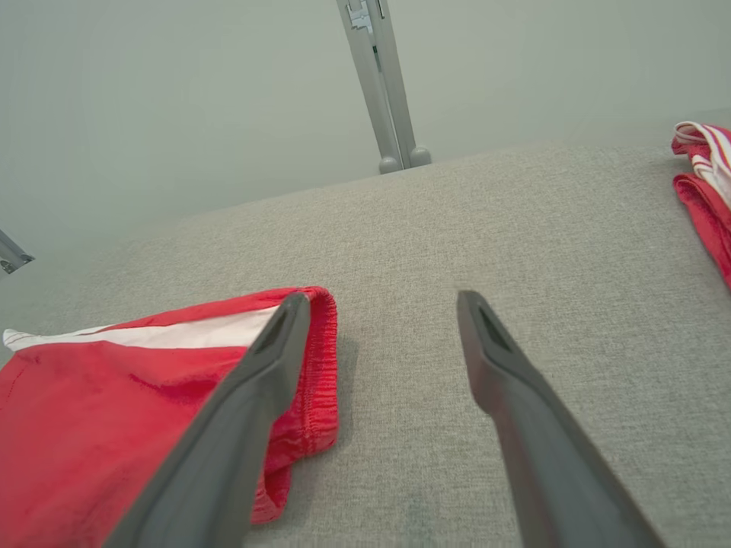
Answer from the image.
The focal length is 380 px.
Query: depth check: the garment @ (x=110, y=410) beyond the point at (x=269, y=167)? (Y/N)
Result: N
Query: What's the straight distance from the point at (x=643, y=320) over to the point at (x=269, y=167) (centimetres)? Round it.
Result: approximately 69 centimeters
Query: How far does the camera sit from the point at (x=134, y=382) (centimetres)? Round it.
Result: approximately 25 centimeters
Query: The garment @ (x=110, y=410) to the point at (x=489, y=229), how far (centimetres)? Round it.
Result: approximately 29 centimeters
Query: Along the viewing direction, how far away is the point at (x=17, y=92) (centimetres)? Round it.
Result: approximately 66 centimeters
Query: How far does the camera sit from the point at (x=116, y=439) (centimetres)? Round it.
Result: approximately 22 centimeters
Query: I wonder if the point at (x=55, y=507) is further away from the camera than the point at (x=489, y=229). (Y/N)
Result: N
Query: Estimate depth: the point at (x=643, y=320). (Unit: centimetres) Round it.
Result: approximately 20 centimeters
